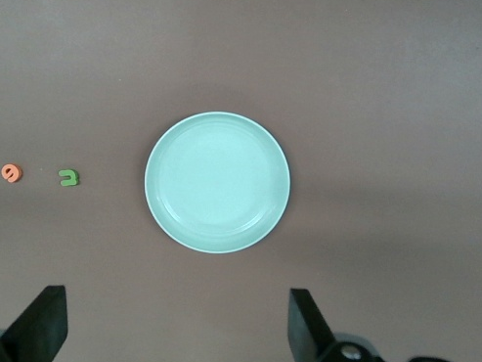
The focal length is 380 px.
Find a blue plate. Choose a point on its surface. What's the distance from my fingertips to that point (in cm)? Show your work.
Where the fingertips would meet: pixel (180, 296), depth ≈ 16.4 cm
Blue plate: pixel (217, 174), depth ≈ 53.3 cm
Forward = object depth − fingertip depth = 53.3 − 16.4 = 36.9 cm
Right of the fingertips ≈ 2.7 cm
Down from the fingertips ≈ -3.8 cm
Straight-line distance = √(forward² + right² + down²) = √(36.9² + 2.7² + (-3.8)²) = 37.2 cm
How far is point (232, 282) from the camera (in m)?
0.568
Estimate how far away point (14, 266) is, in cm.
58.1
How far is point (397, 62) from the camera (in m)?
0.499
